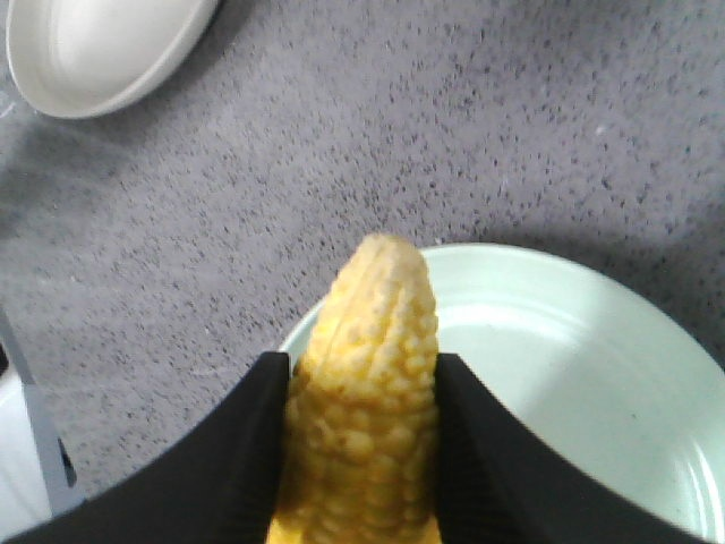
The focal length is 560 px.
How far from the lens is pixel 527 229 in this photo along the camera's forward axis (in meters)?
0.23

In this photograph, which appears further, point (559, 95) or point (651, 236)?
point (559, 95)

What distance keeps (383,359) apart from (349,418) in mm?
12

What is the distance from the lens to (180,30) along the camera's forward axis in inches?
12.23

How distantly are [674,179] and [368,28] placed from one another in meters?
0.16

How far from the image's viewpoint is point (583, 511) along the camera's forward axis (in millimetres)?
65

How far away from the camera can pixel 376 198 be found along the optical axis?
10.25 inches

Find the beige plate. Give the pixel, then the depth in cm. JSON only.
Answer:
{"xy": [103, 45], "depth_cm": 37.4}

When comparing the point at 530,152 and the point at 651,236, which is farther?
the point at 530,152

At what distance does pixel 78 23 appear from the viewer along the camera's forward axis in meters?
0.39

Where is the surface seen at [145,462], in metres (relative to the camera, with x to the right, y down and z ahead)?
(-0.113, 0.106, 0.293)

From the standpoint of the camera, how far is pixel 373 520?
0.289 ft

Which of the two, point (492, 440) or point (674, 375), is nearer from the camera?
point (492, 440)

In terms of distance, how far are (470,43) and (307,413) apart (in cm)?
21.1

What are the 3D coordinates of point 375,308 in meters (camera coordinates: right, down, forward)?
(0.002, 0.009, 0.101)

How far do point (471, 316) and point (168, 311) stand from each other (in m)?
0.17

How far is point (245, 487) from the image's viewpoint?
0.07 meters

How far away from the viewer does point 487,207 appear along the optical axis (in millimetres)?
235
